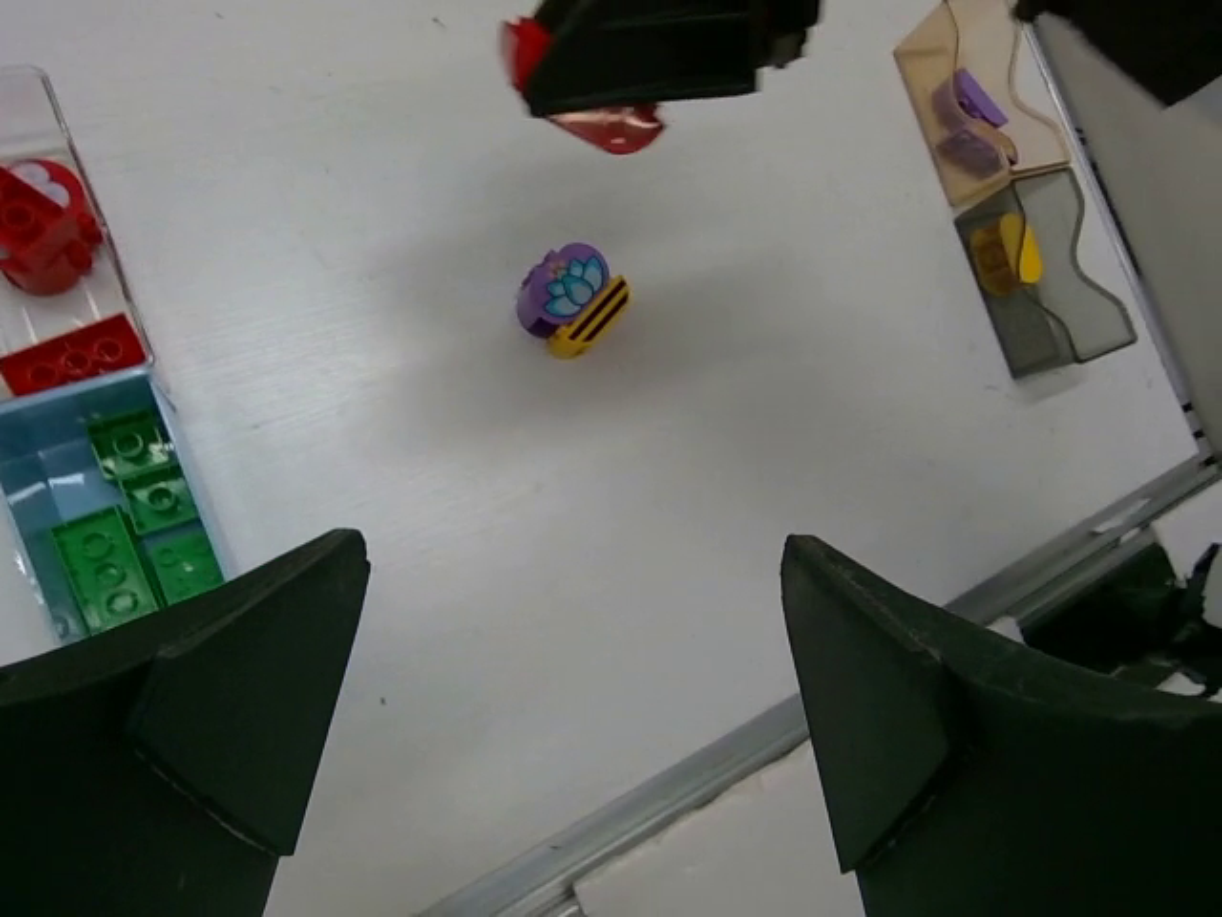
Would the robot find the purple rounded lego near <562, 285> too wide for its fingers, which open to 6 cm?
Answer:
no
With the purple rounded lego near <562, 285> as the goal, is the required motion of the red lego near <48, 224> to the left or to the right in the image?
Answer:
right
